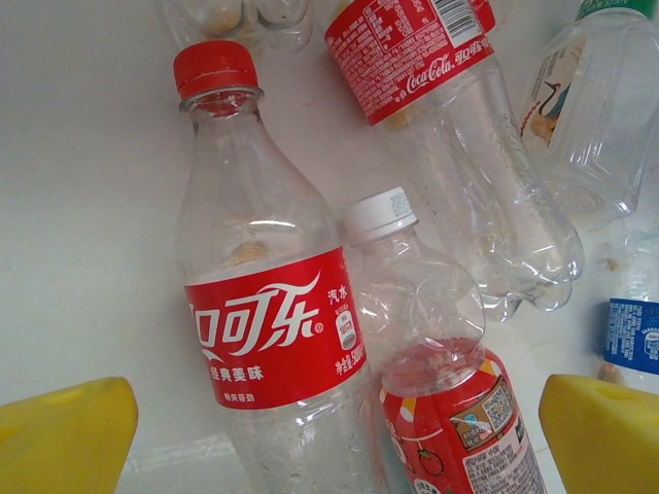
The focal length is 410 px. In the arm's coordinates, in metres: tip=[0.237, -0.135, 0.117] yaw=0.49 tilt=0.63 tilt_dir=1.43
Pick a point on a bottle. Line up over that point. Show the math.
Bottle: pixel (269, 290)
Where the gripper would land: (287, 359)
Error right in the image ≈ -0.006 m
Error up in the image ≈ 0.023 m
Image right, in the arm's axes = (cos(yaw), sin(yaw)) = (cos(0.49), sin(0.49)) = (0.882, 0.471)
Image up, in the arm's axes = (-sin(yaw), cos(yaw)) = (-0.471, 0.882)
Move = error right × image right + error up × image up = -0.006 × (0.882, 0.471) + 0.023 × (-0.471, 0.882) = (-0.016, 0.017) m
Target = tip + move = (0.237, -0.135) + (-0.016, 0.017) = (0.221, -0.118) m
Distance to move = √((-0.016)² + 0.017²) = 0.023 m
Lined up already (within 0.02 m)? 0.023 ≥ 0.02, so no
